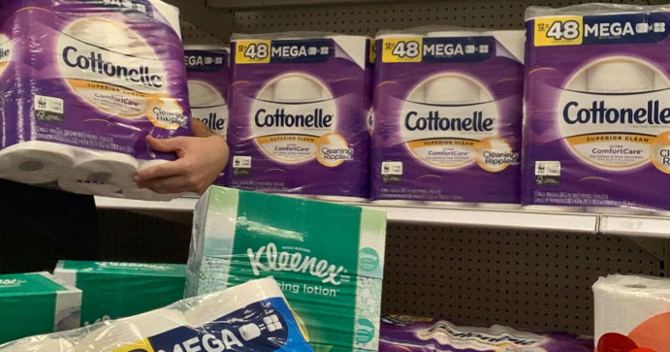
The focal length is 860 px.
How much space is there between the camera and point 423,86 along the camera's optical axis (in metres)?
2.01

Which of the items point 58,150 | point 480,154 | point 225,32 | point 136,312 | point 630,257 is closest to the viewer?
point 136,312

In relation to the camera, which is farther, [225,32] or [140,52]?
[225,32]

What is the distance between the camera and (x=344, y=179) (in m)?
2.07

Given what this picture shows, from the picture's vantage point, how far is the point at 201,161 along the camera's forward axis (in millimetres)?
1782

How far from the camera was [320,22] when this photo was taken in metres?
2.69

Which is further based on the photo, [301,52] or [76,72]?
[301,52]

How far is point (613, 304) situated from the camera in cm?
166

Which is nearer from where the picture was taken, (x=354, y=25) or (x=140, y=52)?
(x=140, y=52)

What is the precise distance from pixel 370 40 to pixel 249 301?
120cm

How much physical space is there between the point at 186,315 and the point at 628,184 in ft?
3.68

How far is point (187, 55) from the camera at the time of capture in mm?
2302

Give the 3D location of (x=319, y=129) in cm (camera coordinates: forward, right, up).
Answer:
(209, -4, 11)

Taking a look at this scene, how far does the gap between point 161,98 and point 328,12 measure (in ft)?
3.30

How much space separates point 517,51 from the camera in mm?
1967

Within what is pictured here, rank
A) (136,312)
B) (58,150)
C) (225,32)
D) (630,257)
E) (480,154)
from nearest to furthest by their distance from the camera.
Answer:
(136,312) → (58,150) → (480,154) → (630,257) → (225,32)

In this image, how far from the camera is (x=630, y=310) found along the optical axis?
1645 millimetres

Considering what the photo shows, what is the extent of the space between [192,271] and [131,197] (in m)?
0.66

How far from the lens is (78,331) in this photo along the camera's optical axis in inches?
38.8

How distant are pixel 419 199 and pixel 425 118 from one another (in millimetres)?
187

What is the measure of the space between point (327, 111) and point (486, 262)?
0.72 m

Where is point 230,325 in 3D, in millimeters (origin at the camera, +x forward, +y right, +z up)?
(999, -123, -175)

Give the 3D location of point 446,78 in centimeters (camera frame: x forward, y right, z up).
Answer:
(200, 25, 22)
